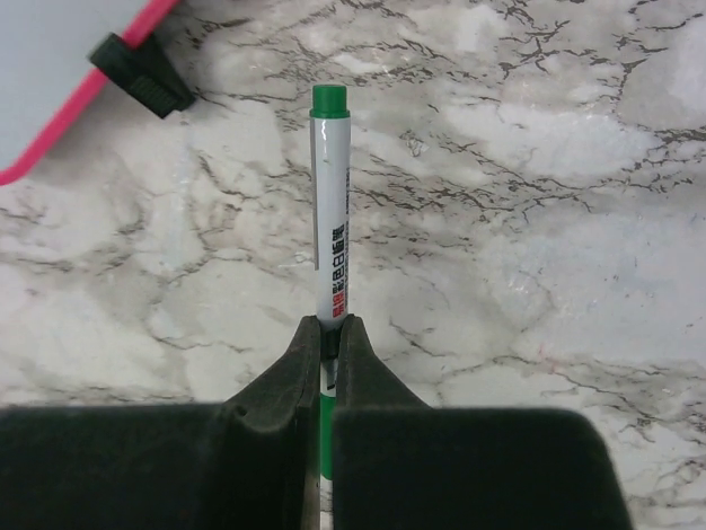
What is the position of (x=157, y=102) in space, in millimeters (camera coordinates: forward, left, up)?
(166, 73, 61)

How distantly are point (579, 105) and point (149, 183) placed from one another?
0.598ft

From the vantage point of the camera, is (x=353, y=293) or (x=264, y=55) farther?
(x=353, y=293)

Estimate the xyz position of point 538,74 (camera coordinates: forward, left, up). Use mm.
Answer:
(161, -68, 70)

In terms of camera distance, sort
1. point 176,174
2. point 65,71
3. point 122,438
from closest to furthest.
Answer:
point 122,438
point 65,71
point 176,174

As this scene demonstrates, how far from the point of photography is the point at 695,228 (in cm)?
16.8

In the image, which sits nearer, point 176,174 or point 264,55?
point 264,55

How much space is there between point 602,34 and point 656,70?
0.023m

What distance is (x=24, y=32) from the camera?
15.0cm

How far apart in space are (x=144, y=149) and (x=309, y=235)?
83mm

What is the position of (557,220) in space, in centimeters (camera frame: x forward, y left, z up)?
(17.6, -8.2, 1.8)

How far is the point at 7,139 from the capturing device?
173 mm

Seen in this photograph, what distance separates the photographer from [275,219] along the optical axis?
7.75 inches

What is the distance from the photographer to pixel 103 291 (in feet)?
0.742

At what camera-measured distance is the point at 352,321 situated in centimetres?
14.4

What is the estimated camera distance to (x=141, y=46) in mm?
161

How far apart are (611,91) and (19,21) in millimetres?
207

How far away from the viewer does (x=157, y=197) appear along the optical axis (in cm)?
20.4

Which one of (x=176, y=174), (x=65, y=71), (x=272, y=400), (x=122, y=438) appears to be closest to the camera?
(x=122, y=438)

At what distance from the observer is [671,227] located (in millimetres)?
169

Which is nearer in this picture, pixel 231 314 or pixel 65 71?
pixel 65 71

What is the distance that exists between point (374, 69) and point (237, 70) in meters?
0.056

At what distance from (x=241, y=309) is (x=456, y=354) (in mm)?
104
